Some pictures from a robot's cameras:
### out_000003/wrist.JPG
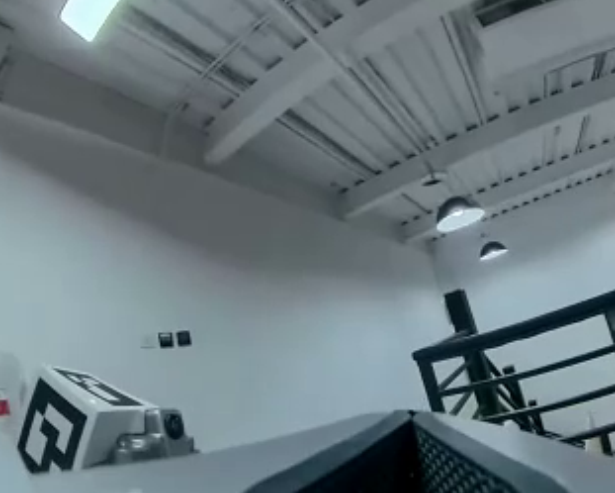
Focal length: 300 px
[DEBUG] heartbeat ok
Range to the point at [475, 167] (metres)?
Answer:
3.63m
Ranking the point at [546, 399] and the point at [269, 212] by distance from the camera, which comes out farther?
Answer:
the point at [546, 399]
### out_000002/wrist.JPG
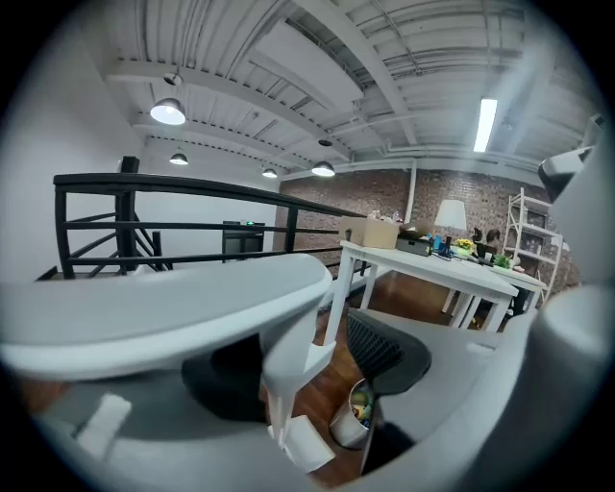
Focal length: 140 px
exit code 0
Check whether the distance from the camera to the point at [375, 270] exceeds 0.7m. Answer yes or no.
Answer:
yes
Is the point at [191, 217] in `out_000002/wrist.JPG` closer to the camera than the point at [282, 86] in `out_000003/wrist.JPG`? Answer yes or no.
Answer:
no
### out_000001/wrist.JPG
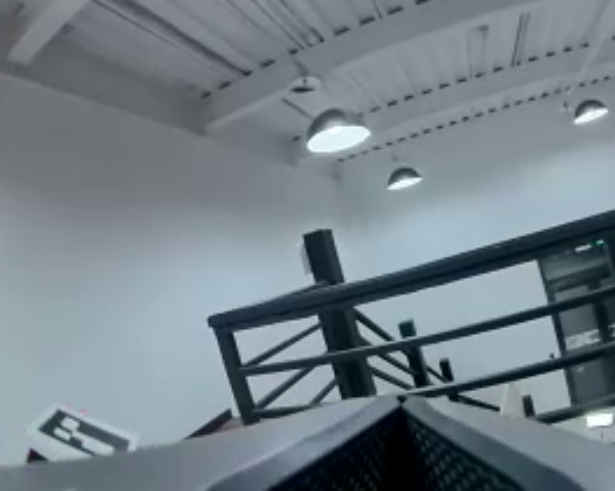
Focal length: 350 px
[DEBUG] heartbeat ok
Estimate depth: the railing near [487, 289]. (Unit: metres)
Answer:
5.20m
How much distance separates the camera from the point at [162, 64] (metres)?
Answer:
2.84m
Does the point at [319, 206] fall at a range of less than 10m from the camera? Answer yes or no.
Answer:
yes
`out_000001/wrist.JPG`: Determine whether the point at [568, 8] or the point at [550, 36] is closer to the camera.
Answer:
the point at [568, 8]
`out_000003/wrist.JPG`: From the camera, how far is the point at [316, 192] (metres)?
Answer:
3.59m
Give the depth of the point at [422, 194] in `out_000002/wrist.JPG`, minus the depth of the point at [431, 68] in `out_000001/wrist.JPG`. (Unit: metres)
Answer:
-1.01m
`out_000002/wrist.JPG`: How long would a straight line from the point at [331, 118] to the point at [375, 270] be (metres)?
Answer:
3.13m
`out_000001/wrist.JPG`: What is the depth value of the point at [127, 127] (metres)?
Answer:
2.75m
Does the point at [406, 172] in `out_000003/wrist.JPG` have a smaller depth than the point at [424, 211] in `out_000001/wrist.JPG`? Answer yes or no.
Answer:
yes
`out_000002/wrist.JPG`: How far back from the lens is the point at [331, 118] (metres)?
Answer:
2.51m
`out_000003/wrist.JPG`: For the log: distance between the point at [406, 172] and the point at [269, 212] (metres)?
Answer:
1.62m
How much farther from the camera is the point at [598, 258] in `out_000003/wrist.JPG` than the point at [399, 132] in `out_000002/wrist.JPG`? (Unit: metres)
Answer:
1.28m
